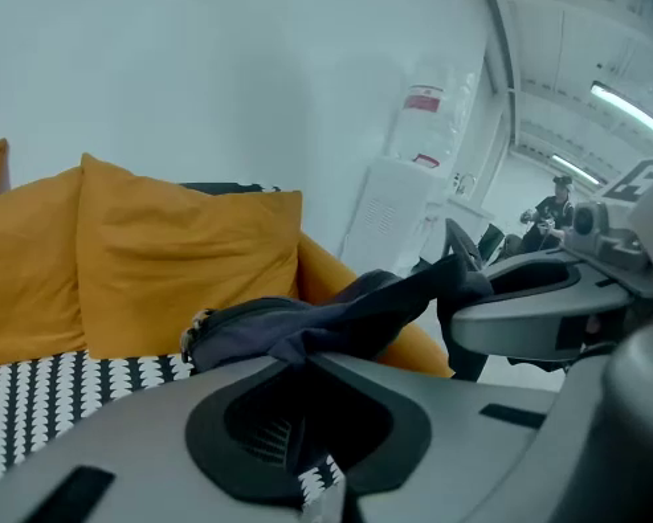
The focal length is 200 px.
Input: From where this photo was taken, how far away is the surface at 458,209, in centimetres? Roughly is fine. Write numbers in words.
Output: One hundred forty-one centimetres
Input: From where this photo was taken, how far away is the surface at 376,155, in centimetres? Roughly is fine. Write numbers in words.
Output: Eighty-four centimetres
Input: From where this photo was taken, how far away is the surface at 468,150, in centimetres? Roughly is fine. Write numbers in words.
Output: One hundred seventy-nine centimetres
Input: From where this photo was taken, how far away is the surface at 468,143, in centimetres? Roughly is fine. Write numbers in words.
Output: One hundred eighty-one centimetres
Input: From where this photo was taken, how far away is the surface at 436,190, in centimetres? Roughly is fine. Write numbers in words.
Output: Seventy-one centimetres
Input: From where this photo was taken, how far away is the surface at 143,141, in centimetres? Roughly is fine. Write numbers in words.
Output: Thirty centimetres
